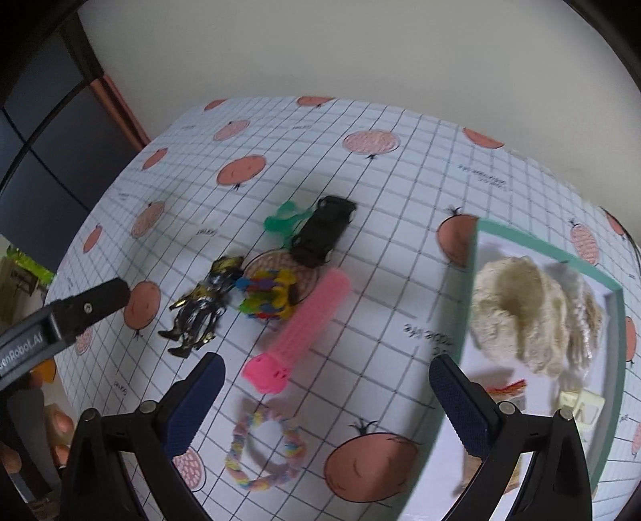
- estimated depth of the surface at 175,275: 26.4cm
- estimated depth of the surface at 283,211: 25.9cm
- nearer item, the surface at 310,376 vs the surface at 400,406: the surface at 400,406
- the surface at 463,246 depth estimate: 19.9cm
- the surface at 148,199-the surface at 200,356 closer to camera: the surface at 200,356
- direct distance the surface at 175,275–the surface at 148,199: 24.5cm
